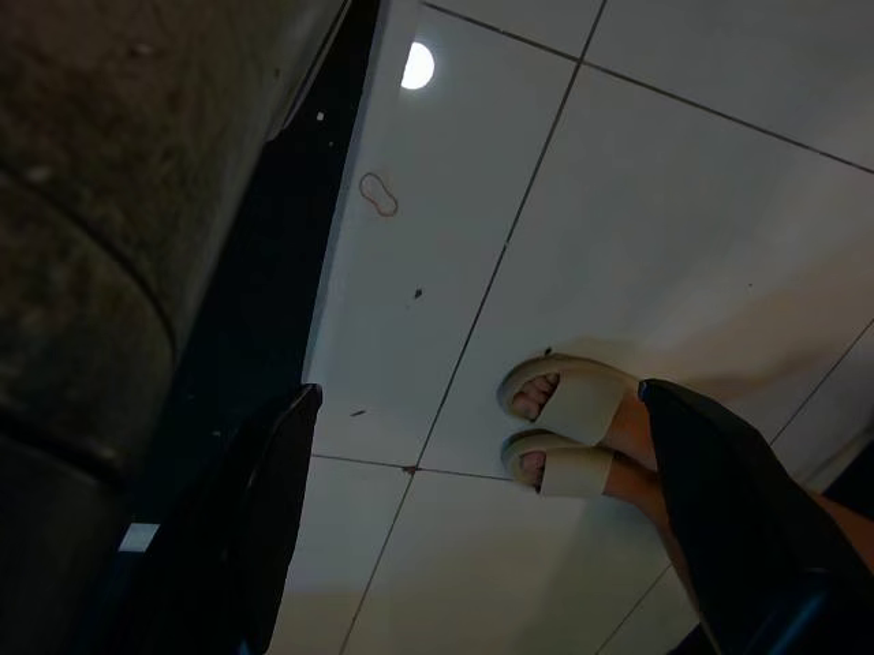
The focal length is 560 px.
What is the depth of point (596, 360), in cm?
74.7
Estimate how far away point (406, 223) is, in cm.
60.3
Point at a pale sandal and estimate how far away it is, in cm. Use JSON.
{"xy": [581, 408], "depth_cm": 76.2}
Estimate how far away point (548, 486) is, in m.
0.83
